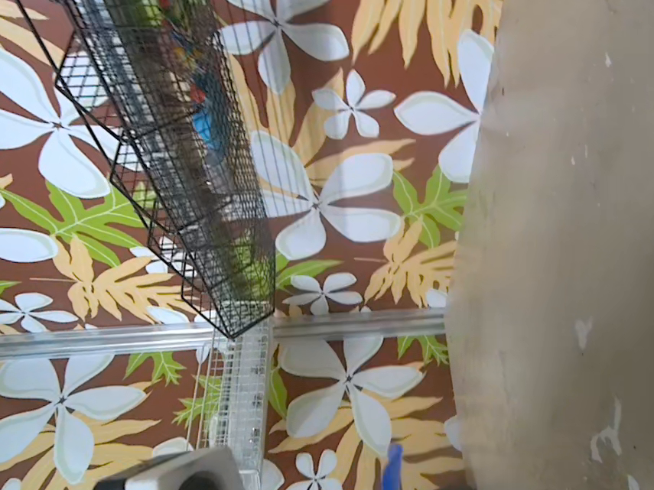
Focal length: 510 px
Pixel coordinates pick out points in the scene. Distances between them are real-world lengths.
The straight-line distance between the spot at pixel (95, 138) and the spot at pixel (30, 238) is 27.9 centimetres.
For the spot at pixel (95, 138) versus the spot at pixel (165, 282), closer to the camera is the spot at pixel (95, 138).
Of the two, the spot at pixel (30, 238) and the spot at pixel (405, 312), the farther is the spot at pixel (405, 312).
The straight-line distance between the spot at pixel (653, 109) and the spot at pixel (611, 79) is 5.0 centimetres.
